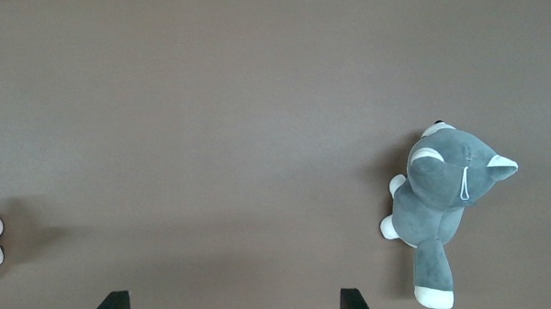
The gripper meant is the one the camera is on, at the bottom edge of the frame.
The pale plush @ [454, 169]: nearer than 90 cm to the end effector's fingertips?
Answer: Yep
